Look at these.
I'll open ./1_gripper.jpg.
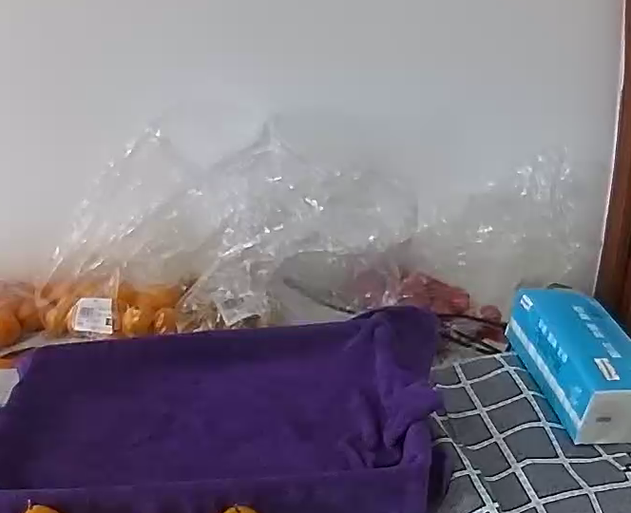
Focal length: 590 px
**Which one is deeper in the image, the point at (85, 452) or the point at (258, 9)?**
the point at (258, 9)

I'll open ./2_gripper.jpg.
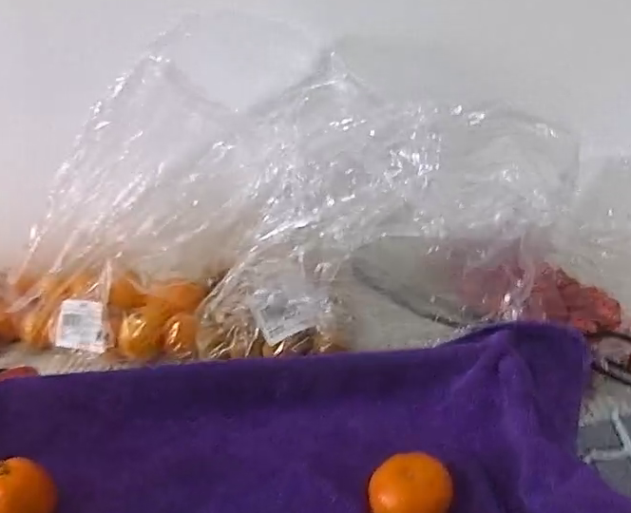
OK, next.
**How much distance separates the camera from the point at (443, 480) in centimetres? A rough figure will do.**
around 25 centimeters

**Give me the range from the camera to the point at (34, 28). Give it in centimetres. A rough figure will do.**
around 42 centimeters

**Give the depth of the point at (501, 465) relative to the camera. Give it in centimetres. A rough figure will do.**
around 28 centimeters

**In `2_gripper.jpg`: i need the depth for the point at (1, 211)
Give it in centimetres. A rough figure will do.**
around 49 centimeters

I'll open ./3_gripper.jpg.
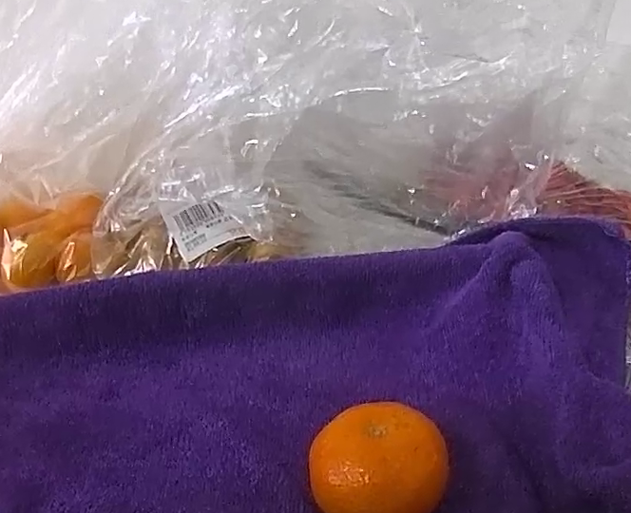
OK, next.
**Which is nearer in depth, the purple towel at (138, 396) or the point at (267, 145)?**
the purple towel at (138, 396)

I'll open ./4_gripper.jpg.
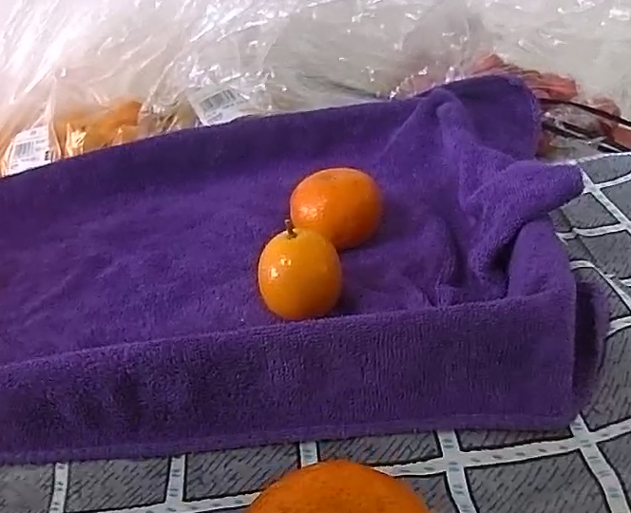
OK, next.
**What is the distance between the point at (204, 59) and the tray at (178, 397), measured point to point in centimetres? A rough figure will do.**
around 27 centimeters

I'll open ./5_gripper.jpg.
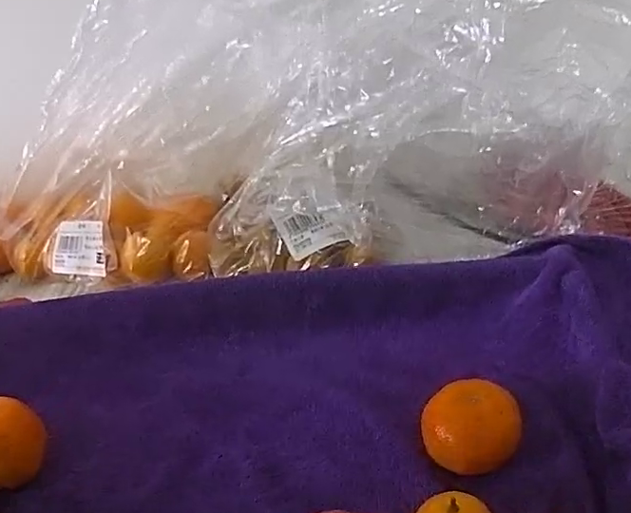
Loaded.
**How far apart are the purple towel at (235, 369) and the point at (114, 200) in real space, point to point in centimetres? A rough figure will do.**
around 15 centimeters

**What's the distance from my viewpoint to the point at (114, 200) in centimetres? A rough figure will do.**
around 36 centimeters

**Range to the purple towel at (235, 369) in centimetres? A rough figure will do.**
around 28 centimeters

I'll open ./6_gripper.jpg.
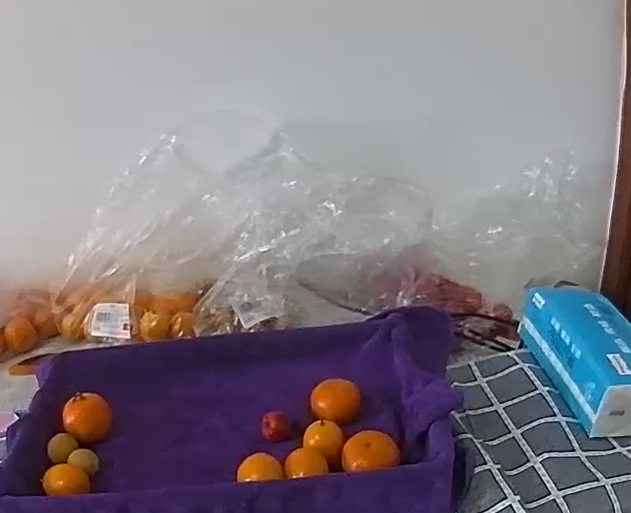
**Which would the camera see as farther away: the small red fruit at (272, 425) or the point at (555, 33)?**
the point at (555, 33)

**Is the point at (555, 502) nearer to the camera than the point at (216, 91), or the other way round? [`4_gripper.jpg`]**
the point at (555, 502)

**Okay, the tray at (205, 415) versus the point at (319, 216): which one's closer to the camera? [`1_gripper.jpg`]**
the tray at (205, 415)

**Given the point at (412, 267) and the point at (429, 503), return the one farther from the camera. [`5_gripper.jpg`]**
the point at (412, 267)

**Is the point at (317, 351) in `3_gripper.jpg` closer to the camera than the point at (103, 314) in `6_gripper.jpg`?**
yes

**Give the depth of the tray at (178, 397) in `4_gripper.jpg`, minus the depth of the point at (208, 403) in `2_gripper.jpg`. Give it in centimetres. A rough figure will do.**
-17 centimeters

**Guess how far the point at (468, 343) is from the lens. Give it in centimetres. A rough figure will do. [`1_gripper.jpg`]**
around 55 centimeters

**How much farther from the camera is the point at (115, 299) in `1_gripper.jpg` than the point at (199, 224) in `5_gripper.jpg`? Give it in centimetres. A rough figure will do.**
21 centimeters

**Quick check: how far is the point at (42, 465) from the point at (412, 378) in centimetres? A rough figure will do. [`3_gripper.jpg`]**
around 14 centimeters

